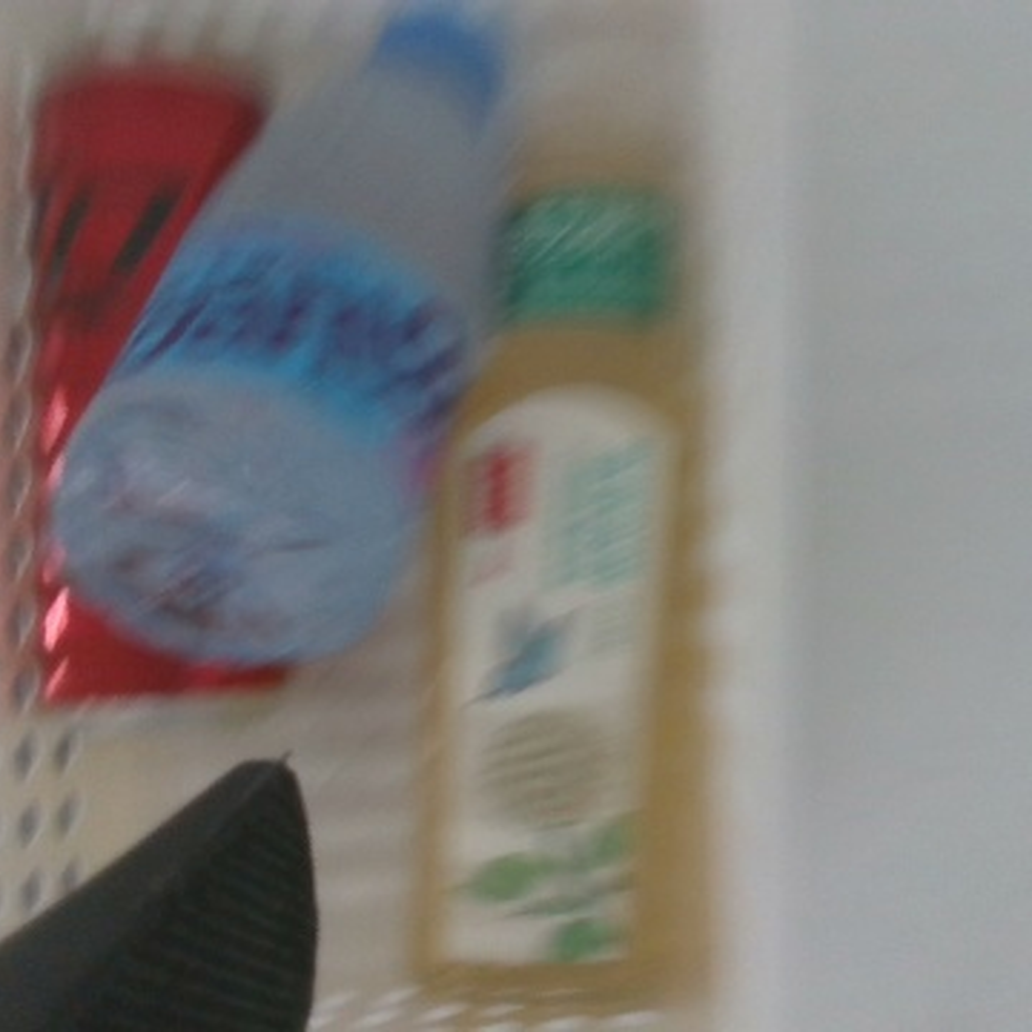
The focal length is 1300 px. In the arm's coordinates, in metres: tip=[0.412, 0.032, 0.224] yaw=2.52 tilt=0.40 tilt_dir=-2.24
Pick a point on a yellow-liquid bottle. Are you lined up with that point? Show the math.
Yellow-liquid bottle: at (551, 660)
Going straight down, the gripper lands at: (671, 668)
Offset right in the image ≈ -0.027 m
Offset up in the image ≈ 0.007 m
Image right, in the arm's axes = (cos(yaw), sin(yaw)) = (cos(2.52), sin(2.52)) = (-0.813, 0.582)
Image up, in the arm's axes = (-sin(yaw), cos(yaw)) = (-0.582, -0.813)
Move = offset right × image right + offset up × image up = -0.027 × (-0.813, 0.582) + 0.007 × (-0.582, -0.813) = (0.018, -0.021) m
Goal = tip + move = (0.412, 0.032) + (0.018, -0.021) = (0.430, 0.011) m
Length of the move = √(0.018² + (-0.021)²) = 0.028 m
Lined up (within 0.02 m)? 0.028 ≥ 0.02, so no
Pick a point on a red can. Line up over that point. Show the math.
Red can: at (124, 259)
Going straight down, the gripper lands at: (671, 668)
Offset right in the image ≈ -0.119 m
Offset up in the image ≈ 0.099 m
Image right, in the arm's axes = (cos(yaw), sin(yaw)) = (cos(2.52), sin(2.52)) = (-0.813, 0.582)
Image up, in the arm's axes = (-sin(yaw), cos(yaw)) = (-0.582, -0.813)
Move = offset right × image right + offset up × image up = -0.119 × (-0.813, 0.582) + 0.099 × (-0.582, -0.813) = (0.039, -0.150) m
Goal = tip + move = (0.412, 0.032) + (0.039, -0.150) = (0.451, -0.118) m
Length of the move = √(0.039² + (-0.150)²) = 0.155 m
Lined up before the move (within 0.02 m)? 0.155 ≥ 0.02, so no
